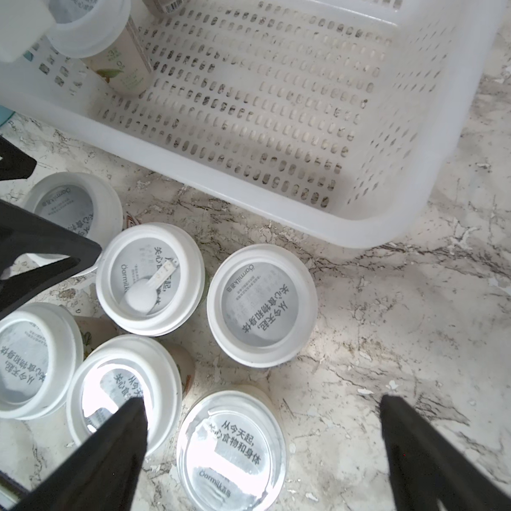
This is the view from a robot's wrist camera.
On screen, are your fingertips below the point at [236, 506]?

No.

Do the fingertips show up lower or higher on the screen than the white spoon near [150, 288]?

Lower.

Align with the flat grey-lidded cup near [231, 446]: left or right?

Left.

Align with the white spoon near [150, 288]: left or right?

Left.

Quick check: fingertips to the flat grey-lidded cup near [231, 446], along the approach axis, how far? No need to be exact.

5 cm.

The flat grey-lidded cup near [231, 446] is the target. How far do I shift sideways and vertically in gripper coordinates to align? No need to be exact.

2 cm to the left / 9 cm down.

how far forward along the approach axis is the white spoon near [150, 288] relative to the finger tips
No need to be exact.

10 cm.

